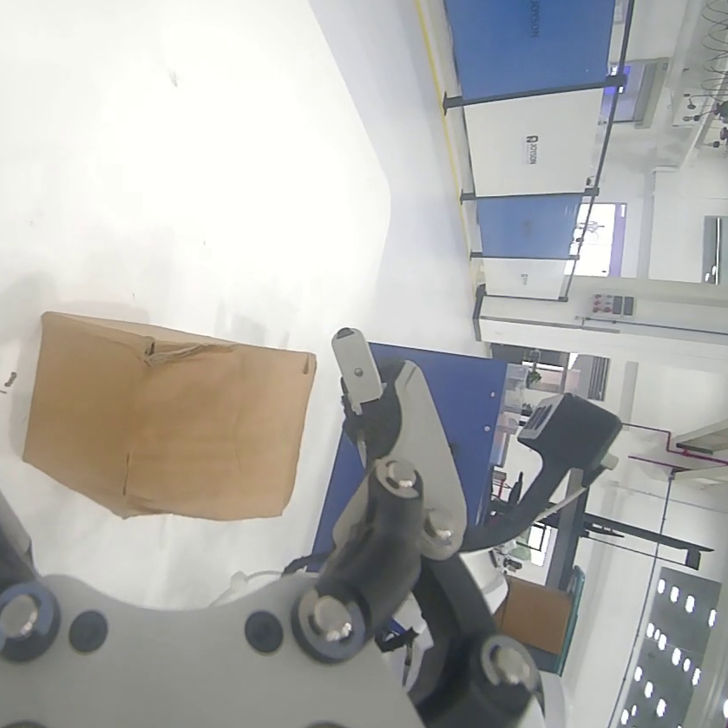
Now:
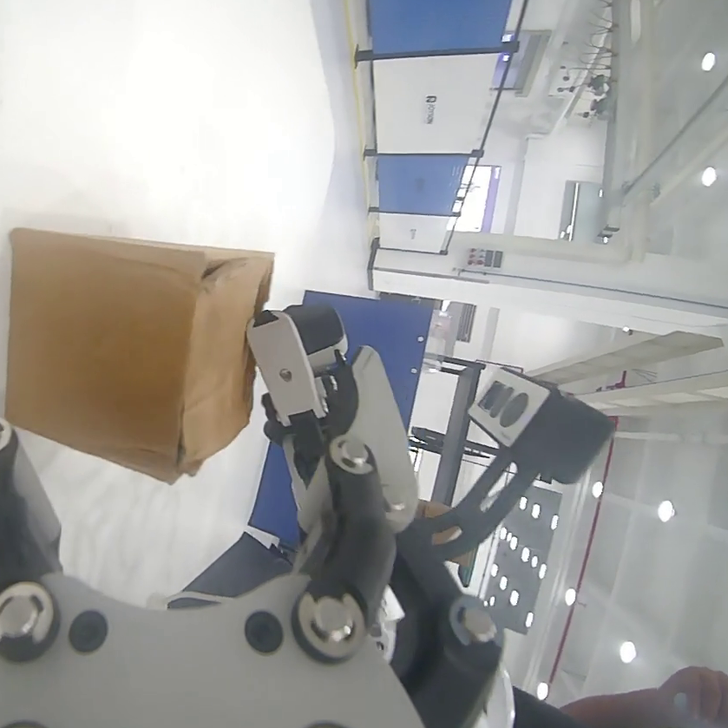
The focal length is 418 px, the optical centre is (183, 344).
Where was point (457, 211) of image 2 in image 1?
[575, 253]
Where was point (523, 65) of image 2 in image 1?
[641, 95]
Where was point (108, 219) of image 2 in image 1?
[127, 296]
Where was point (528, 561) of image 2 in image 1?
[680, 665]
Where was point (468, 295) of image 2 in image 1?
[596, 347]
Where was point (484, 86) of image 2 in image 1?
[592, 121]
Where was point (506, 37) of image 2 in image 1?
[611, 70]
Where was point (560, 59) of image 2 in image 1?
[682, 87]
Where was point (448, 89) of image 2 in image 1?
[549, 128]
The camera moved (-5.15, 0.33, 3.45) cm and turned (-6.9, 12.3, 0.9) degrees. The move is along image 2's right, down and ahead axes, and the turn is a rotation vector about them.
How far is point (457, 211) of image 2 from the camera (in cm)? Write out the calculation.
In image 1: (575, 253)
Lens distortion: too large to triangulate
Estimated depth ≈ 508.7 cm
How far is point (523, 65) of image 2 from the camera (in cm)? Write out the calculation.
In image 1: (641, 95)
Lens distortion: too large to triangulate
Estimated depth ≈ 474.9 cm
